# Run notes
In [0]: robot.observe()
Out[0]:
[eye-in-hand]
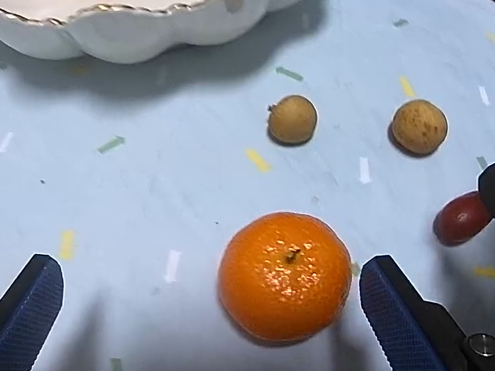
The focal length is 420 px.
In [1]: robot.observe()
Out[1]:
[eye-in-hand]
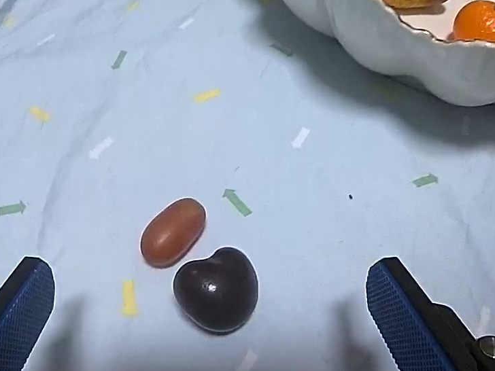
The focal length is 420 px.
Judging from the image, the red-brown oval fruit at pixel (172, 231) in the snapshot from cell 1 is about 3.1 centimeters long.
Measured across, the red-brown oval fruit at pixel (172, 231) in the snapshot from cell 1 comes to 1.8 centimeters.
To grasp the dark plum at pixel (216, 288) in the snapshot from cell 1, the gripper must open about 2.8 centimeters.
